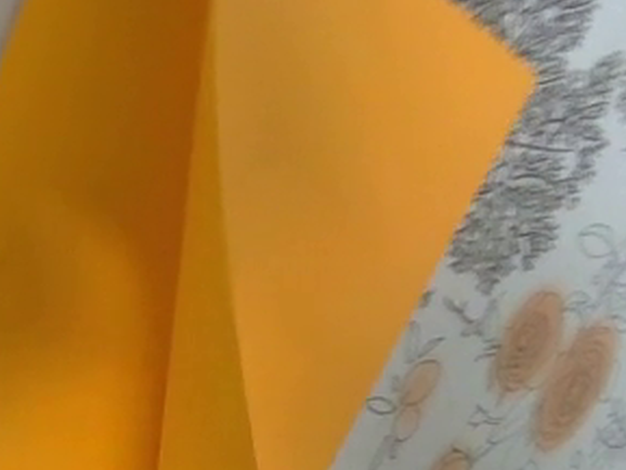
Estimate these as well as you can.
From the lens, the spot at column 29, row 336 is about 10.7 centimeters away.
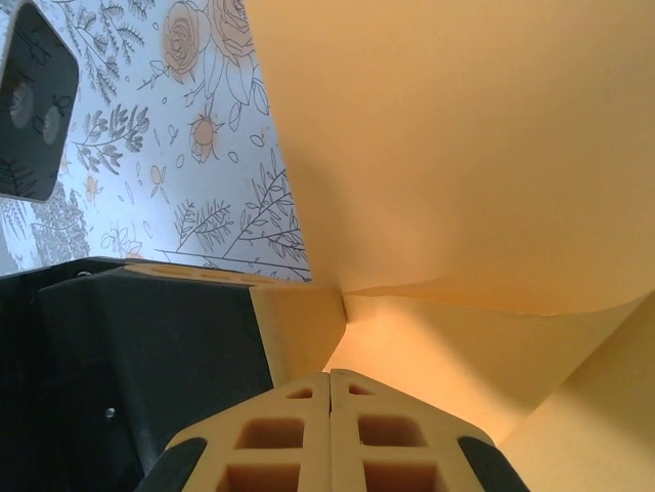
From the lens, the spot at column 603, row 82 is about 7.5 centimeters away.
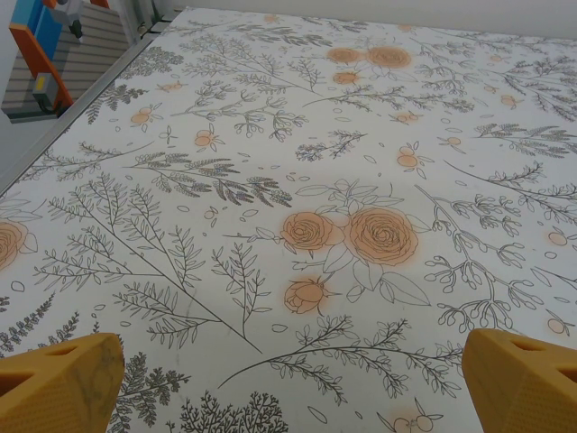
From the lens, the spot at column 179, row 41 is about 34.3 centimeters away.
